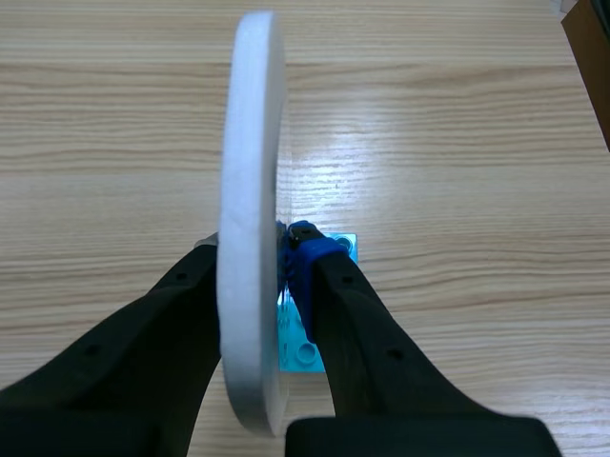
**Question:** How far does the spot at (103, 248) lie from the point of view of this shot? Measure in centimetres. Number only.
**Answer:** 20.1

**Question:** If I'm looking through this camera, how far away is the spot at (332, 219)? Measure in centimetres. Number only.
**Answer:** 21.8

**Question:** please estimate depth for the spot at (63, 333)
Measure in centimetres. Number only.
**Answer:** 18.5

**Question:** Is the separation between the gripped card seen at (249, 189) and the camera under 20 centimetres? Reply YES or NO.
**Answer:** YES

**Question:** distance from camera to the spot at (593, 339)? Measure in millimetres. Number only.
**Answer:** 208

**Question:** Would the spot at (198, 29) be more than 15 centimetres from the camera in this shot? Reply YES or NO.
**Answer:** YES

